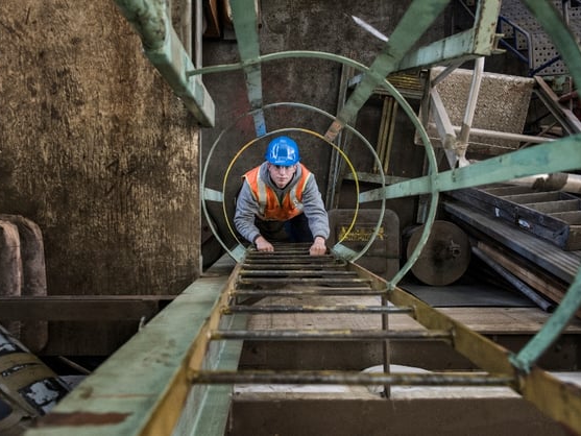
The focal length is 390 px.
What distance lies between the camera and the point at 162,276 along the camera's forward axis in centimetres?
293

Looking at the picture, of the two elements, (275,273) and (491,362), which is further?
(275,273)

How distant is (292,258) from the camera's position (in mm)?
3285

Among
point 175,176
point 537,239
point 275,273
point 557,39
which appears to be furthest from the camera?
point 537,239

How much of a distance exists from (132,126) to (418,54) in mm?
2017

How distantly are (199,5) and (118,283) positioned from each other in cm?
234

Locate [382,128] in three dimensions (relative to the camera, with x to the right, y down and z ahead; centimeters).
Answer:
(138, -134, 576)

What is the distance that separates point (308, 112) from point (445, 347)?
3.86 meters

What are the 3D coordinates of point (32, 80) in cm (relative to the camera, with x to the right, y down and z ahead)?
(-183, -98, 278)

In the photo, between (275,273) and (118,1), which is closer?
(118,1)

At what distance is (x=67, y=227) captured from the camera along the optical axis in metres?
2.83

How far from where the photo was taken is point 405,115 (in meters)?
5.89

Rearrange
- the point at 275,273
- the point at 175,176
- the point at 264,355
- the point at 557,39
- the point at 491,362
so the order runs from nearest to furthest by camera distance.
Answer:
the point at 557,39 < the point at 491,362 < the point at 275,273 < the point at 175,176 < the point at 264,355

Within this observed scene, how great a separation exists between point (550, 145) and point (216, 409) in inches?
75.3

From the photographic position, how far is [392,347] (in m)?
3.54

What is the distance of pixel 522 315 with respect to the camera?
408cm

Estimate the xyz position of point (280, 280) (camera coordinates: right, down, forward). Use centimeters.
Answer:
(-6, 35, 219)

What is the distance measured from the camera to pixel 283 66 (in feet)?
19.3

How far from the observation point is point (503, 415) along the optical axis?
2.79m

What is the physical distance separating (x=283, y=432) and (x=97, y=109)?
8.81ft

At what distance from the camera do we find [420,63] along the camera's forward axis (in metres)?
1.90

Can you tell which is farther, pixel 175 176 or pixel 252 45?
pixel 175 176

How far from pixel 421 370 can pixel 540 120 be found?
487 centimetres
